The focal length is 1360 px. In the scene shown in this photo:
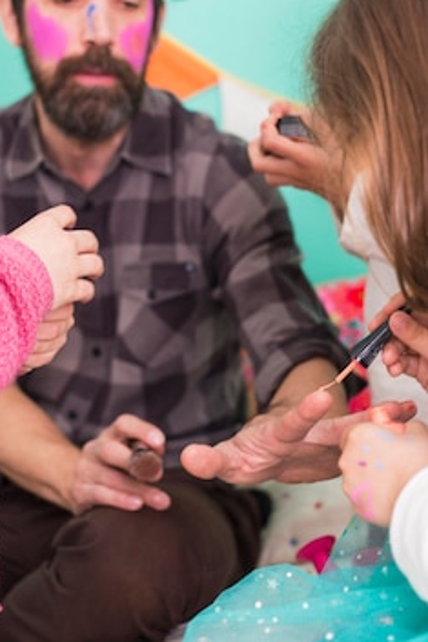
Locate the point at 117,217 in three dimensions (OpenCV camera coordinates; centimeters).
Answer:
(-13, -14, 179)

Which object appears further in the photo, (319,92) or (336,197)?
(336,197)

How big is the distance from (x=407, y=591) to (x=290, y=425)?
0.22 metres

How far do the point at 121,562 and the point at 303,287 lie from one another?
1.37 feet

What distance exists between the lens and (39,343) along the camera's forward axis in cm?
113

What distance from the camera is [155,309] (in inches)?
70.2

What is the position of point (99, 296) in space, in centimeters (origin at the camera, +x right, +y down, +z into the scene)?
(-15, -3, 179)

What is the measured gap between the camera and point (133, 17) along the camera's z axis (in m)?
1.80

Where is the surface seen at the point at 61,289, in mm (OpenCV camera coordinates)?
(-116, -24, 1030)

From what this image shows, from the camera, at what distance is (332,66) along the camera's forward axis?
1.01 meters

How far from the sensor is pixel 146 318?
1.78 meters

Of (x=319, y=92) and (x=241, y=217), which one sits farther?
(x=241, y=217)

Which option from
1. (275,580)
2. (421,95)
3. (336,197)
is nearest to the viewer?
(421,95)

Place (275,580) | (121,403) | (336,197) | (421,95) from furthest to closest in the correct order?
(121,403)
(336,197)
(275,580)
(421,95)

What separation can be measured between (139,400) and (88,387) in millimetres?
70

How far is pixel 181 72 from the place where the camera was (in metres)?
2.20

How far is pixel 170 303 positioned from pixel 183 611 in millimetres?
416

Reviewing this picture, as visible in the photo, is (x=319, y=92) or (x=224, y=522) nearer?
(x=319, y=92)

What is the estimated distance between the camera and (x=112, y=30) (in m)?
1.78

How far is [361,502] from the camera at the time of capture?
3.14 ft

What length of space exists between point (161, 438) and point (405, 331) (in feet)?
1.55

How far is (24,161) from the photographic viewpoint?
183 cm

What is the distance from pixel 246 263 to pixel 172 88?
0.59 m
